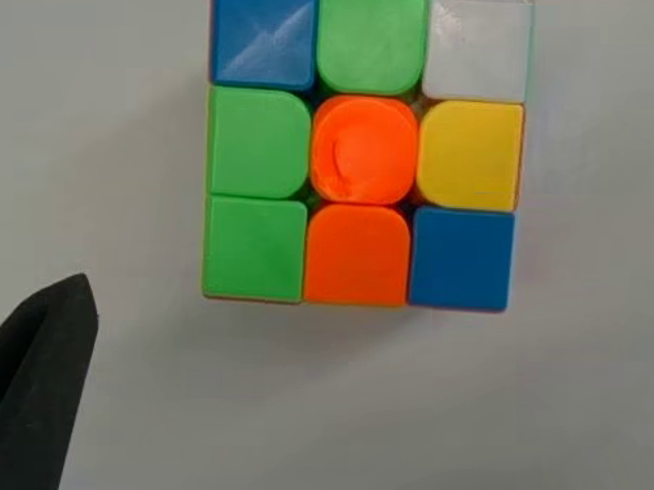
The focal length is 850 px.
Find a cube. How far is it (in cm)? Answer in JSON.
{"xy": [368, 76], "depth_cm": 14.6}
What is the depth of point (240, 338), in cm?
21.2
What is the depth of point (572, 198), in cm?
20.7
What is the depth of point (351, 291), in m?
0.152
